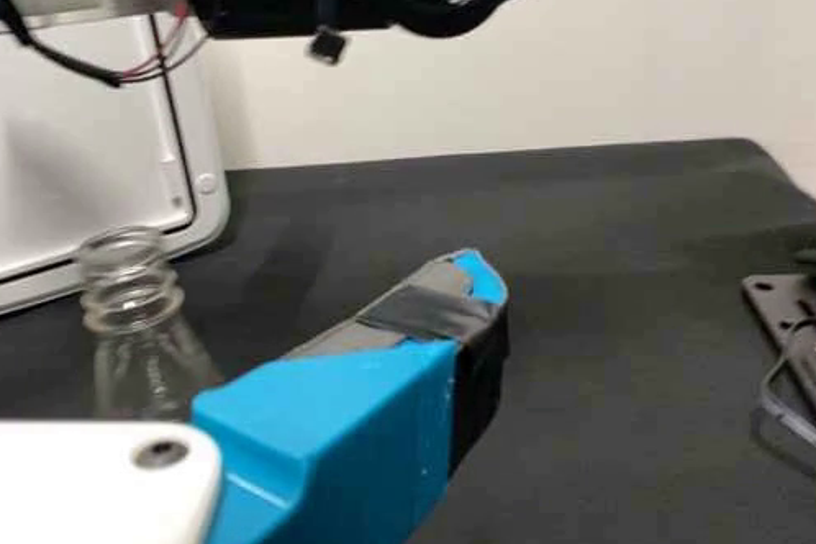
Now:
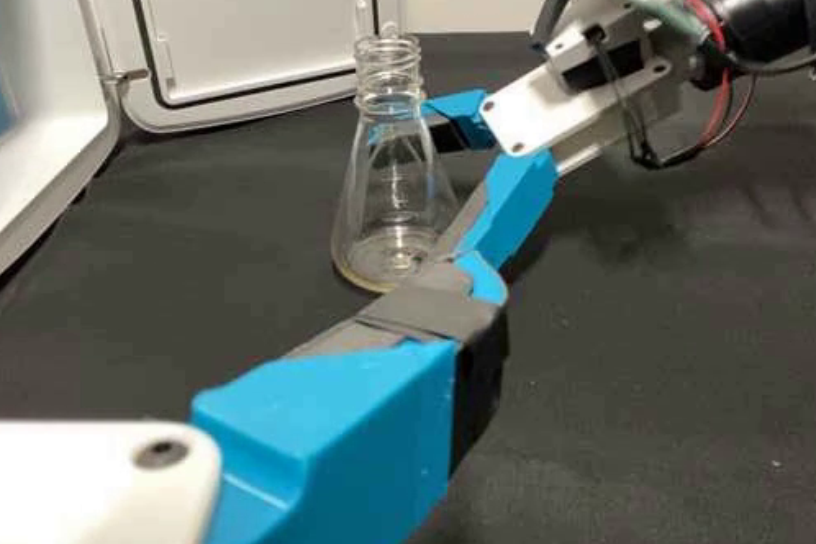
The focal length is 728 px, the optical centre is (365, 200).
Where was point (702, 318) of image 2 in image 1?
out of view
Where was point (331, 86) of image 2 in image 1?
hidden
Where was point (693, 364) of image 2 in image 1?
out of view
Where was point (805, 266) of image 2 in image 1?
[657, 507]
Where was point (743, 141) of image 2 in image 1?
[594, 302]
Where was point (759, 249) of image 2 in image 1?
[602, 481]
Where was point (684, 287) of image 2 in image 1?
out of view
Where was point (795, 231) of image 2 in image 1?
[647, 445]
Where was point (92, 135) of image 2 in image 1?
out of view
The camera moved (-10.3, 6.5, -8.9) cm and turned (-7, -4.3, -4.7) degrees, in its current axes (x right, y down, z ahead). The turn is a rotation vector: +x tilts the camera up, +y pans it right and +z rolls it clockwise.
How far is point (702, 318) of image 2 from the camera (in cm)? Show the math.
Match in image 1: out of view, so can't triangulate
Depth by eye ≈ 37.1 cm
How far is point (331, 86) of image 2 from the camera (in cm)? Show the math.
Match in image 1: hidden, so can't triangulate
Depth by eye ≈ 68.5 cm
